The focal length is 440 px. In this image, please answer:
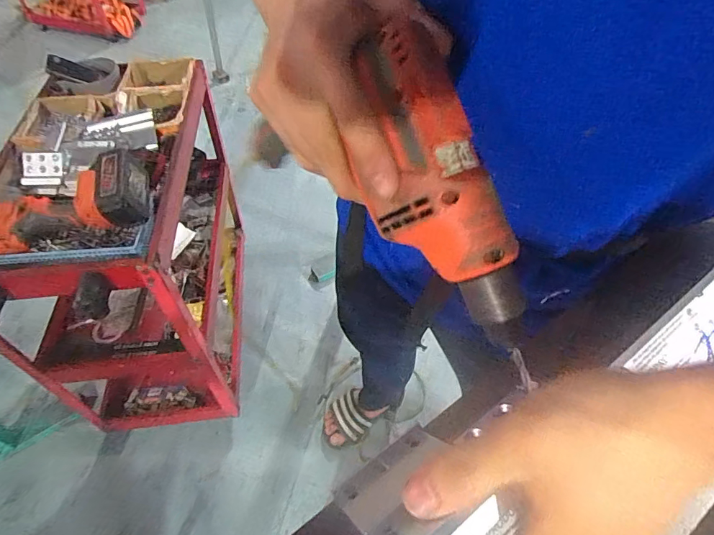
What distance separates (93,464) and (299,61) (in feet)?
4.179

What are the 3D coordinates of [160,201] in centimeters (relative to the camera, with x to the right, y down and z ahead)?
(-33.8, -11.3, 75.1)

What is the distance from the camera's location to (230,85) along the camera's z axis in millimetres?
2258

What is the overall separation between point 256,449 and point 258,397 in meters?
0.145

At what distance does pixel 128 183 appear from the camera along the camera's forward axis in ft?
2.224

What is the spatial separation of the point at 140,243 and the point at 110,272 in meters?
0.065

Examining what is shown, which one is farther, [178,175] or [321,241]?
[321,241]

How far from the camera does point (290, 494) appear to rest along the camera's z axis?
1.087 meters

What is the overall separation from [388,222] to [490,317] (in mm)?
82

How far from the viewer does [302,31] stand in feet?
0.795

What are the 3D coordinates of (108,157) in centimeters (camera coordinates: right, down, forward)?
(-38.8, -17.2, 67.8)

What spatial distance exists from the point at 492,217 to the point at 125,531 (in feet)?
4.014

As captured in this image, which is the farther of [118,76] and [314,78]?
[118,76]

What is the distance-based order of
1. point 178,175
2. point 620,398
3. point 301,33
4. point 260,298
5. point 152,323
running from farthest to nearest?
point 260,298, point 152,323, point 178,175, point 301,33, point 620,398

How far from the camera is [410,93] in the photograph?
239mm

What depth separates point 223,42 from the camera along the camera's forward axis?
2.290 metres

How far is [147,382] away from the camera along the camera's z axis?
3.920 feet

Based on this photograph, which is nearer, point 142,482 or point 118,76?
point 118,76

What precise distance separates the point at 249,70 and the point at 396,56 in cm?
250.5

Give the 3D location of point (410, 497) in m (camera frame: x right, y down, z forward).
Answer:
(0.024, 0.104, 0.199)

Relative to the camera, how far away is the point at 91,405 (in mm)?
1228

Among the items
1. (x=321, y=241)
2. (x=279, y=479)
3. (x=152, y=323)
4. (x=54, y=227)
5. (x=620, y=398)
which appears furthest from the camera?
(x=321, y=241)

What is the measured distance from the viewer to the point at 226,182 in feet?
4.203
